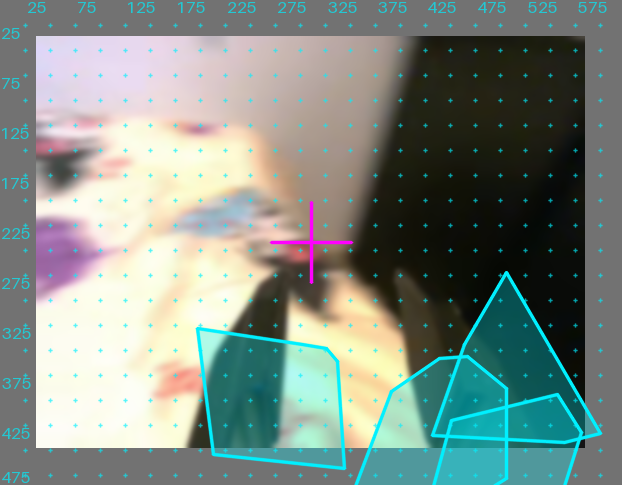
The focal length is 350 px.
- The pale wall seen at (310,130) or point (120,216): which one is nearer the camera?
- point (120,216)
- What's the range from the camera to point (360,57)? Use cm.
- 86.8 centimetres
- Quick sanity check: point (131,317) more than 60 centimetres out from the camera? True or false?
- false
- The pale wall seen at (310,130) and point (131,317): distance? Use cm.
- 70.2 centimetres
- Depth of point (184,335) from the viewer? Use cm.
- 31.9 centimetres
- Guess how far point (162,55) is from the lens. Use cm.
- 76.6 centimetres
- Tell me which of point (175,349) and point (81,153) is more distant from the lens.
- point (81,153)
